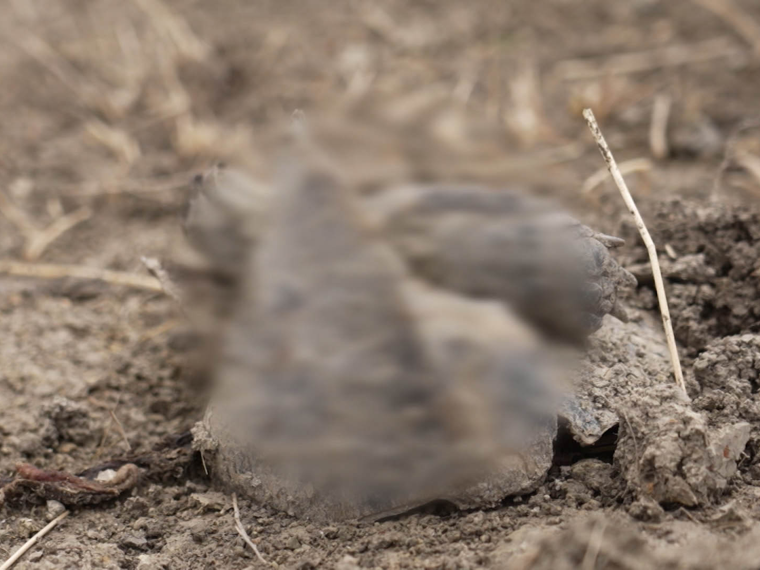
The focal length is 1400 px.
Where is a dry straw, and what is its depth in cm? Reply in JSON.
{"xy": [646, 245], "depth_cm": 43.8}
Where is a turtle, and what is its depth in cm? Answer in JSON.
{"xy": [390, 338], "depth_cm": 37.0}
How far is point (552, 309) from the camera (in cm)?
38.8
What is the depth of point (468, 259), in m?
0.372
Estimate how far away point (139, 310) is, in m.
0.576
